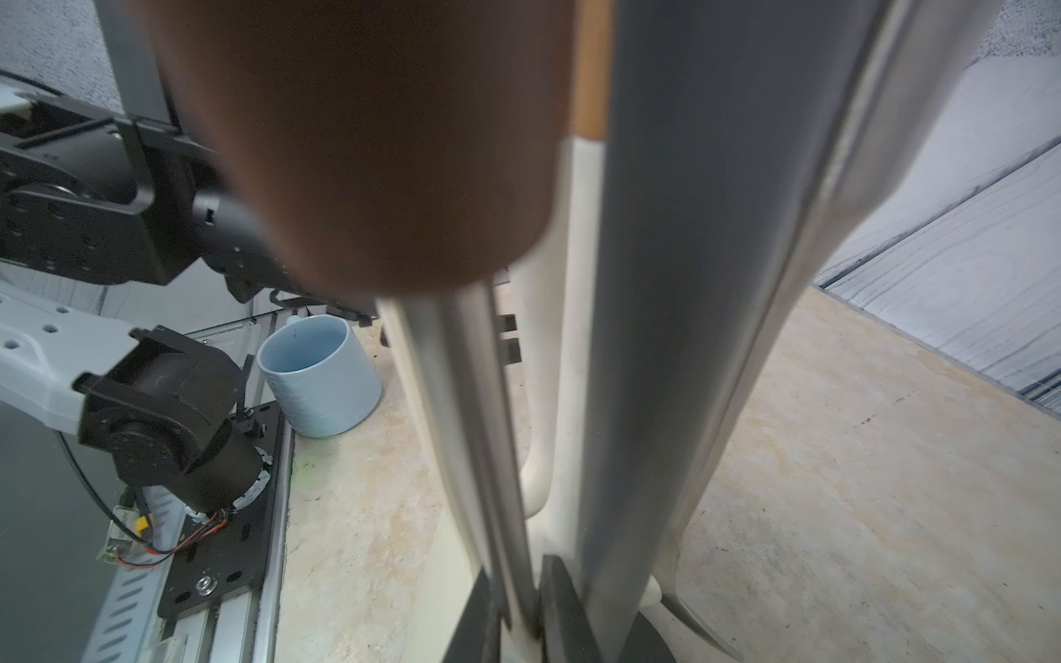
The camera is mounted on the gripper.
[request] real length of the blue cup at (337, 394)? Give it in inches. Leave out the unit.
[reply] 4.9
